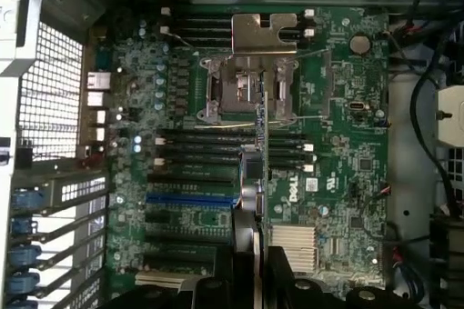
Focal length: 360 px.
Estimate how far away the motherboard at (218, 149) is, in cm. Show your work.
Actual size ≈ 28.6 cm
Endpoints: (108, 149), (387, 151)
Size in pixels = sqrt((387 - 108)^2 + (151 - 149)^2) = 279 px
Distance from the camera = focal length * actual size / size in pixels = 360 * 28.6 / 279 = 36.9 cm
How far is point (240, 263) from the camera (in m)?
0.125
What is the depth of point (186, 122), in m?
0.374
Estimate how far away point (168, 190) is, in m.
0.372
